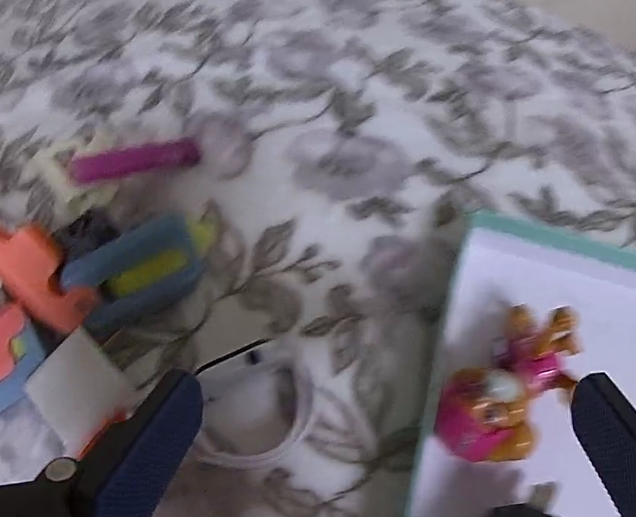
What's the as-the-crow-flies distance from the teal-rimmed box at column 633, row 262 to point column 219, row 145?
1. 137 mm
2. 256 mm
2.
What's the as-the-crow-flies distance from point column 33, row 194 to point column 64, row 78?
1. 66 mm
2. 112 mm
2.
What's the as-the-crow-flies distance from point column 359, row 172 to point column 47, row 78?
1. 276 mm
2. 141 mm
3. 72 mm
1.
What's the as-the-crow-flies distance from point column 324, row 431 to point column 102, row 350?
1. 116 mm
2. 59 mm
1.
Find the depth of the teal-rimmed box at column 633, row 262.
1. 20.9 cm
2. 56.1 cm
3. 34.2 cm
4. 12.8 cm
1.
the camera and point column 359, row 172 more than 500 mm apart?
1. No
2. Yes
1.
